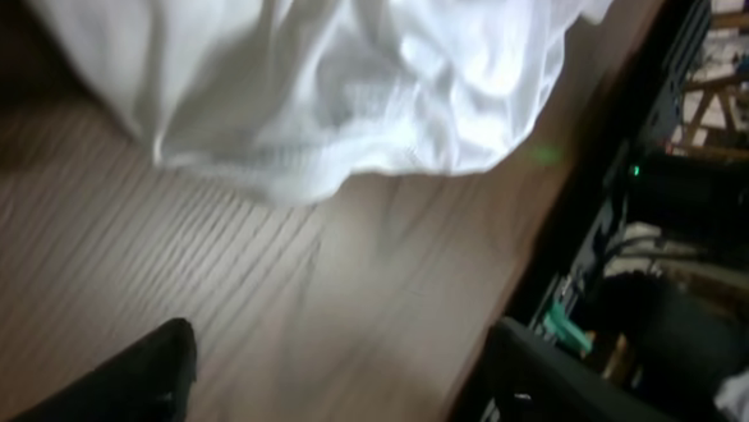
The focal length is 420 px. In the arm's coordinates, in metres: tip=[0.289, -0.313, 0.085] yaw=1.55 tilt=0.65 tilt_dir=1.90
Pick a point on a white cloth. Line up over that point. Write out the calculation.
White cloth: at (435, 64)
Spot straight below the gripper: (206, 228)
Offset right in the image ≈ 0.100 m
Offset up in the image ≈ 0.066 m
Image right, in the arm's axes = (cos(yaw), sin(yaw)) = (cos(1.55), sin(1.55)) = (0.021, 1.000)
Image up, in the arm's axes = (-sin(yaw), cos(yaw)) = (-1.000, 0.021)
Move = offset right * image right + offset up * image up = 0.100 * (0.021, 1.000) + 0.066 * (-1.000, 0.021) = (-0.064, 0.101) m
Goal = tip + move = (0.289, -0.313) + (-0.064, 0.101) = (0.225, -0.212) m
Distance to move = sqrt((-0.064)^2 + 0.101^2) = 0.120 m
Lined up before the move (within 0.02 m)? 0.120 >= 0.02, so no
